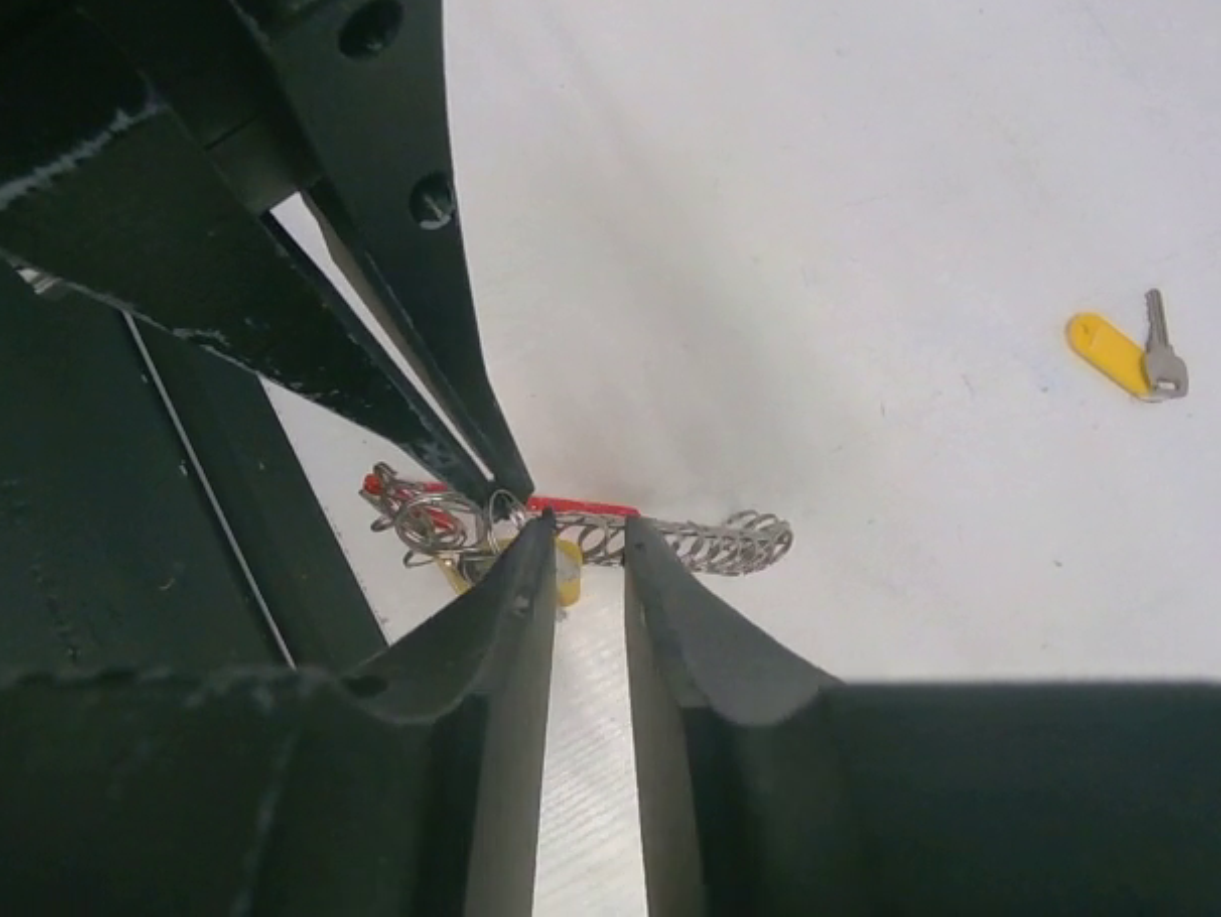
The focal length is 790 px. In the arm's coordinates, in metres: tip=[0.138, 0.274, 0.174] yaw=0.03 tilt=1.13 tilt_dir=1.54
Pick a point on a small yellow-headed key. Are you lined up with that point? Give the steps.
Small yellow-headed key: at (1101, 343)
Where the gripper would land, going straight down: (543, 588)
Error right in the picture ≈ 0.253 m
Error up in the picture ≈ 0.110 m
Picture right, in the arm's axes = (cos(yaw), sin(yaw)) = (cos(0.03), sin(0.03)) = (1.000, 0.030)
Picture up, in the arm's axes = (-sin(yaw), cos(yaw)) = (-0.030, 1.000)
Move = error right × picture right + error up × picture up = 0.253 × (1.000, 0.030) + 0.110 × (-0.030, 1.000) = (0.250, 0.118) m
Goal = tip + move = (0.138, 0.274) + (0.250, 0.118) = (0.388, 0.392) m
Distance to move = √(0.250² + 0.118²) = 0.276 m
Lined up (within 0.02 m)? 0.276 ≥ 0.02, so no
